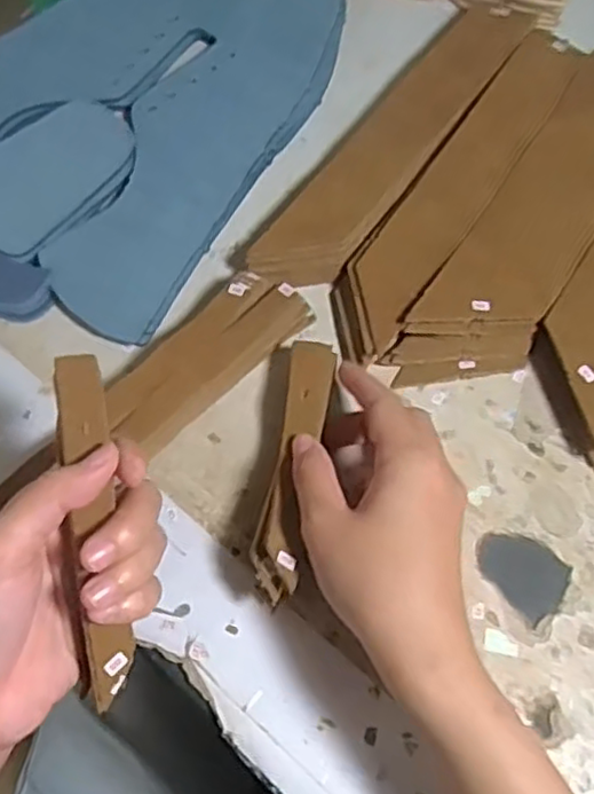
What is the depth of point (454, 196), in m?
0.413
